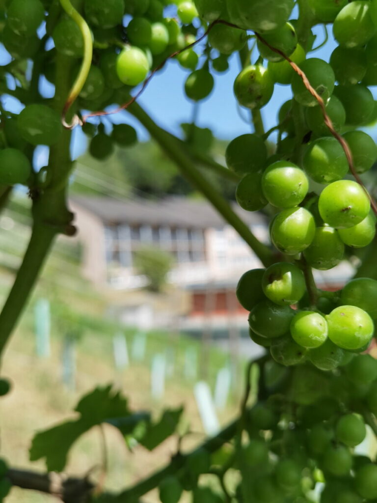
Prompt: Is the breadth of the green grape at [343, 204] smaller than 0.03 meters? Answer yes or no.
Response: Yes

